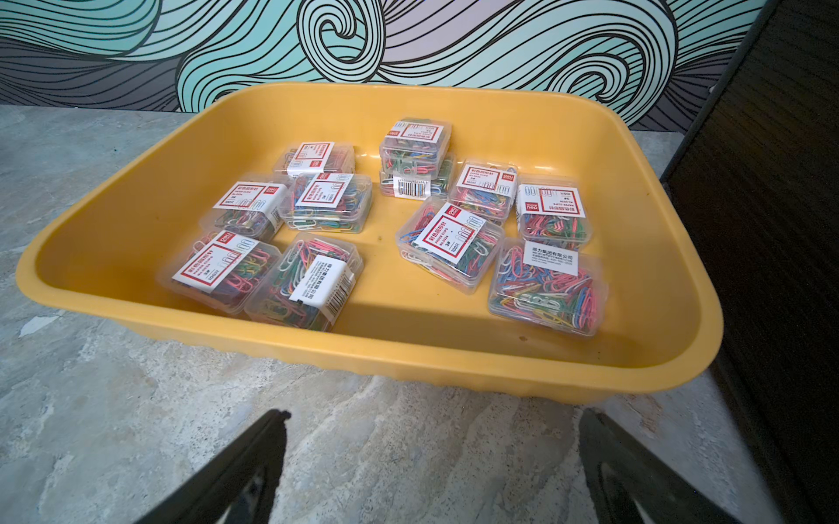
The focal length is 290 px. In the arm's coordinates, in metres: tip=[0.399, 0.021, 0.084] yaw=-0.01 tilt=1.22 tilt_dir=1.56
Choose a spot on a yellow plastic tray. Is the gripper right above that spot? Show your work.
Yellow plastic tray: at (412, 330)
Spot straight below the gripper: (427, 476)
Offset right in the picture ≈ -0.011 m
Offset up in the picture ≈ 0.078 m
Picture right, in the arm's axes = (cos(yaw), sin(yaw)) = (cos(-0.01), sin(-0.01)) = (1.000, -0.010)
Picture up, in the arm's axes = (-sin(yaw), cos(yaw)) = (0.010, 1.000)
Move = offset right · picture right + offset up · picture up = -0.011 · (1.000, -0.010) + 0.078 · (0.010, 1.000) = (-0.010, 0.078) m
Target = tip + move = (0.399, 0.021) + (-0.010, 0.078) = (0.389, 0.099) m
Length of the move = √((-0.010)² + 0.078²) = 0.079 m
Lined up (within 0.02 m)? 0.079 ≥ 0.02, so no
